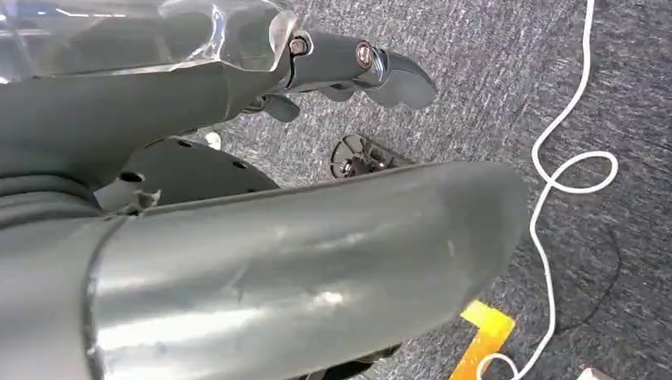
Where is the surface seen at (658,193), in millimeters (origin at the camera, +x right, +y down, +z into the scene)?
(486, 6, 525)

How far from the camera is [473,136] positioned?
2.060 ft

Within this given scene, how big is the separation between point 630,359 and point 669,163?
32.4 cm

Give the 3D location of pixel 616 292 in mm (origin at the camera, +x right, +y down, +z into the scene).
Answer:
(456, 168, 568)

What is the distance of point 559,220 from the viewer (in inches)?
23.10

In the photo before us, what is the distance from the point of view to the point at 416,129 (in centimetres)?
67.0

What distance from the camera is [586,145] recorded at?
1.822 feet

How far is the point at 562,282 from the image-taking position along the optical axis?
599 mm

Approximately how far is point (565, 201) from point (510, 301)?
0.666 ft

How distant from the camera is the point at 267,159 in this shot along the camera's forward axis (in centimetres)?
83.1

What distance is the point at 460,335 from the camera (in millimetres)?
689

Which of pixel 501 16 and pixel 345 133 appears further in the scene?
pixel 345 133

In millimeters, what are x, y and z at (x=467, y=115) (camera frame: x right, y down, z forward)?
(231, -131, 628)

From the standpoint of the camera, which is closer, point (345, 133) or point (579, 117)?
point (579, 117)

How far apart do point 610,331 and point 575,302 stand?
6.8cm

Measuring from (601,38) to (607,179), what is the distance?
21.5 centimetres

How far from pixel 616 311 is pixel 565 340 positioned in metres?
0.095

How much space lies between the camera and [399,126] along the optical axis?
0.683 m

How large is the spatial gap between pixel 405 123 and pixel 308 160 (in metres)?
0.226

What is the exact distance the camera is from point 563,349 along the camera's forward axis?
61.4 centimetres

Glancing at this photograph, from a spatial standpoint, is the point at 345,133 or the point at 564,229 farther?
the point at 345,133
